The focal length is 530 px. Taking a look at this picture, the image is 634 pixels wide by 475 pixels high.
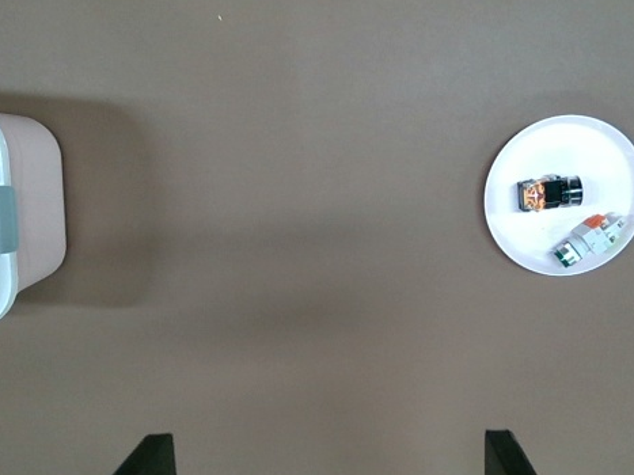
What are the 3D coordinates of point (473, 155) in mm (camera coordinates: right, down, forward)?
(182, -96, 601)

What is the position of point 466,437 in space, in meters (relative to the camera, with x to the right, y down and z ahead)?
(0.196, 0.263, 0.667)

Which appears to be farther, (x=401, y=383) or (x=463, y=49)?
(x=401, y=383)

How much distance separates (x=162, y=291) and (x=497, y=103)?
468 mm

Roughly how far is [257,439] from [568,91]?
22.95 inches

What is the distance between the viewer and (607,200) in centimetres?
58.1

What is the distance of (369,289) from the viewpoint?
647 millimetres

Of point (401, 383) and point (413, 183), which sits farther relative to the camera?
point (401, 383)

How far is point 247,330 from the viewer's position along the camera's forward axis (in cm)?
67.8

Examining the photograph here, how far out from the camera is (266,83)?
618mm

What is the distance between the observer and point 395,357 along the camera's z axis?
659 millimetres

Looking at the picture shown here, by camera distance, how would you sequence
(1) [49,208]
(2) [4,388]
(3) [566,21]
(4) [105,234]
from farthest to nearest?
(2) [4,388], (4) [105,234], (1) [49,208], (3) [566,21]

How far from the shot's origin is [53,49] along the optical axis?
2.114ft

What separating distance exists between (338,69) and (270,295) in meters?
0.283

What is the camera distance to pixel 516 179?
0.594 metres

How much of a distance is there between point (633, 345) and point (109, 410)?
2.258 ft

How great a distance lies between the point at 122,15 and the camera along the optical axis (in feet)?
2.054

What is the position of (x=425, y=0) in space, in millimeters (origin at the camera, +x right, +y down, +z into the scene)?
(121, -262, 577)

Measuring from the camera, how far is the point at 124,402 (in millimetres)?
721

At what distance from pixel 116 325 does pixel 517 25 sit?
2.001 ft

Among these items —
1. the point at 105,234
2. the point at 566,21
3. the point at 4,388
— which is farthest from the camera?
the point at 4,388

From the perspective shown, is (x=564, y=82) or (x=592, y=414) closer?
(x=564, y=82)

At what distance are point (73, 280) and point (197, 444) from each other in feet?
0.889
